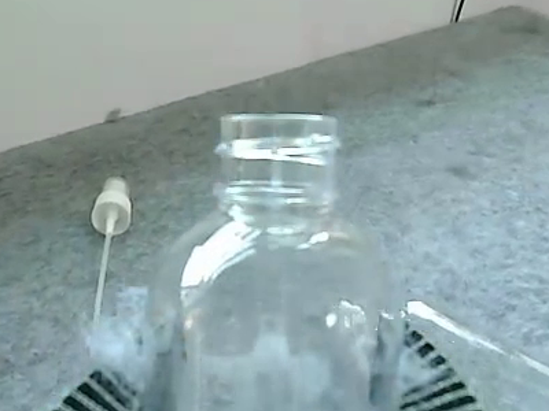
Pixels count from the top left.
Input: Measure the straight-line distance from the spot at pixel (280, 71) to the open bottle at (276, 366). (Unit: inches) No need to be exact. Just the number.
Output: 20
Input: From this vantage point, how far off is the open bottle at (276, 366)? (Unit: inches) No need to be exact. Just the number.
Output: 4
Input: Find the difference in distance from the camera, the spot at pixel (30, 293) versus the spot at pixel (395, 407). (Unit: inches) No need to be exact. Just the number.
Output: 8
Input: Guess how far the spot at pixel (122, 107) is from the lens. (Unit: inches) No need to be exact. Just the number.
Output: 20
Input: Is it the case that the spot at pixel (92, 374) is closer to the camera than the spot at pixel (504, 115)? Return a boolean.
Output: True
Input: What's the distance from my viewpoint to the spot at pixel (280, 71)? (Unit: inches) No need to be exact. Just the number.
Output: 23
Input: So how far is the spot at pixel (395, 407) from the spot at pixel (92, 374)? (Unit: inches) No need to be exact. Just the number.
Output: 2
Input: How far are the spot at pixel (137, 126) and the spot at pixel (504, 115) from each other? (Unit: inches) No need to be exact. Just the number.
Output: 11
